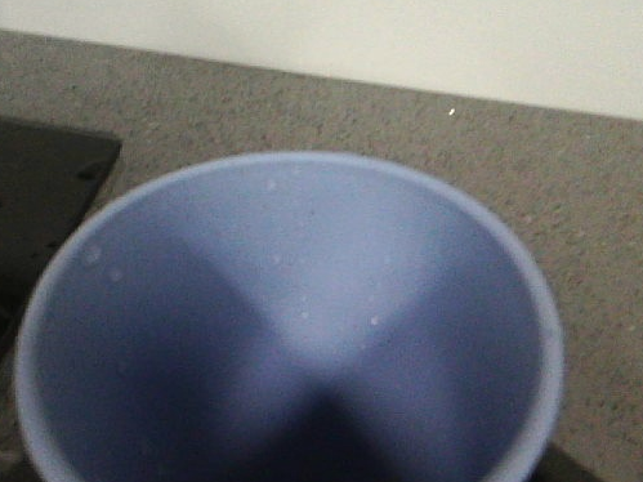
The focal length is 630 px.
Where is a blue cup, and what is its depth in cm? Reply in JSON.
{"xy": [289, 358], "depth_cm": 14.3}
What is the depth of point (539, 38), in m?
0.383
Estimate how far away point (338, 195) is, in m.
0.118
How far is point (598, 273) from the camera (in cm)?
28.9
